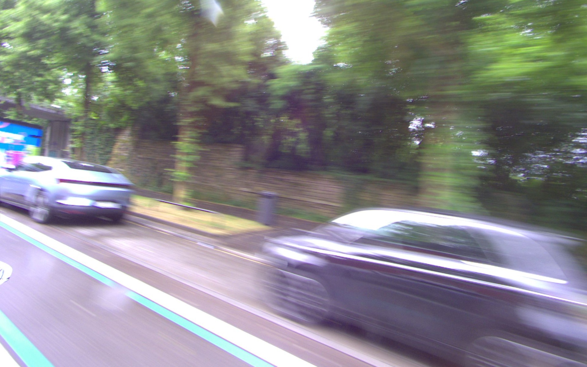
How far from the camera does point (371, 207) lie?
11.8m

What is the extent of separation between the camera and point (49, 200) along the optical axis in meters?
6.80

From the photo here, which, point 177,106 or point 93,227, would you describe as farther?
point 177,106

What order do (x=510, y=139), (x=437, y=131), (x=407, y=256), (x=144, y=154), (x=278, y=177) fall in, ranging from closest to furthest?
(x=407, y=256) < (x=437, y=131) < (x=510, y=139) < (x=278, y=177) < (x=144, y=154)

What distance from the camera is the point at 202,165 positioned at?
17462 millimetres

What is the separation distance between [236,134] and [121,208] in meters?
11.0

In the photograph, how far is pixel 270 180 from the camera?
14.7 m

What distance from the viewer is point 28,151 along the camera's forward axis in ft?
35.6

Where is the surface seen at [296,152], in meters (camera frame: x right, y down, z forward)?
(0.08, -1.92, 15.39)

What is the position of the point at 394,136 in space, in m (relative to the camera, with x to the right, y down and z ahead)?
(4.41, -2.36, 13.33)

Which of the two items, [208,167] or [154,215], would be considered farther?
[208,167]

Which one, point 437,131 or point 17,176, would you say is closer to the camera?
point 437,131

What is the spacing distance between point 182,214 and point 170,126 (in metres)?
13.2

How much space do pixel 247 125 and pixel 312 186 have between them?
256 inches

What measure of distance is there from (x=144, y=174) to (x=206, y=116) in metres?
6.01

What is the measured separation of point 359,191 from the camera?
40.1 ft

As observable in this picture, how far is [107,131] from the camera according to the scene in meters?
23.5

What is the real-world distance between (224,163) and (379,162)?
27.3ft

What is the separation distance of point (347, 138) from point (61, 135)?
2584 cm

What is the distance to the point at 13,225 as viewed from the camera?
6463 mm

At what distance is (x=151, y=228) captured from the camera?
8.25 meters

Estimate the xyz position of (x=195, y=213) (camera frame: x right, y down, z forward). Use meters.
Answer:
(-3.40, 0.70, 10.32)

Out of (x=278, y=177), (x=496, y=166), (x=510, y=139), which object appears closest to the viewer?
(x=510, y=139)
